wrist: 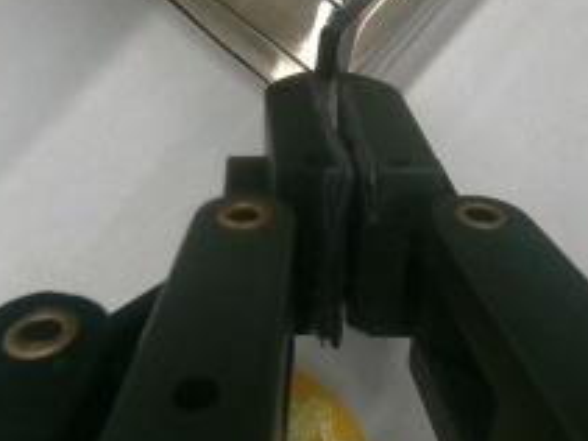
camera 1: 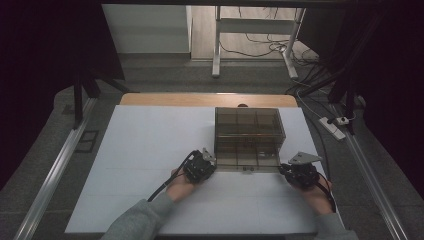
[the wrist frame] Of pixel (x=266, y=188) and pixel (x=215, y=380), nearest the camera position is pixel (x=215, y=380).
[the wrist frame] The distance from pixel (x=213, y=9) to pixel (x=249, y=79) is 1.7cm.
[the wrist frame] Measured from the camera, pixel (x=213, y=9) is 11.9cm away.
